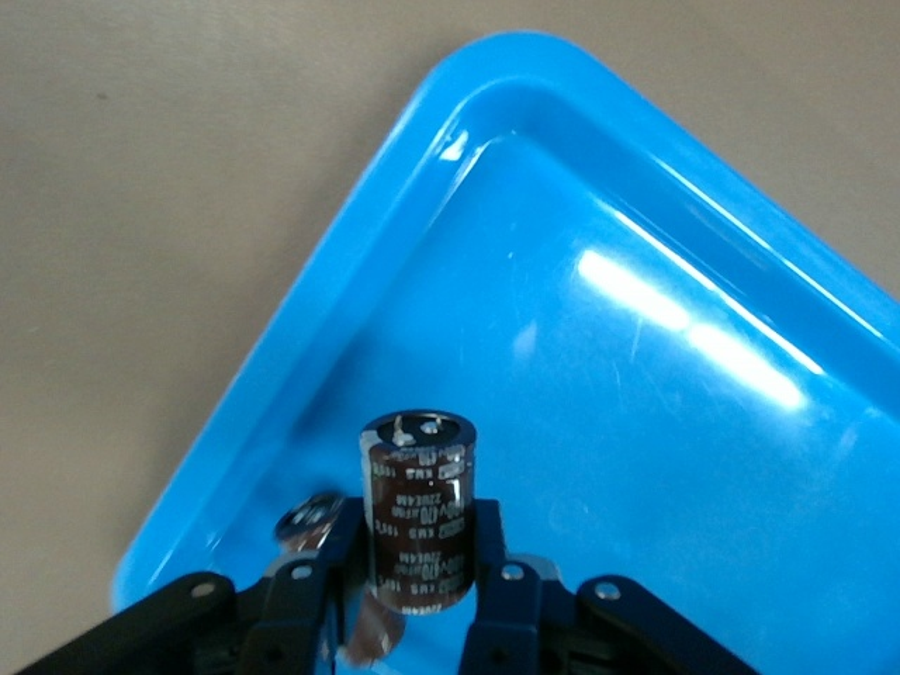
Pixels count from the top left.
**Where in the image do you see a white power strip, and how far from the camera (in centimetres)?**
I can't see the white power strip here.

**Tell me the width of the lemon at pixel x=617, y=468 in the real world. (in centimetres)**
I don't see a lemon.

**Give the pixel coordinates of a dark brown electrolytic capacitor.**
x=419, y=506

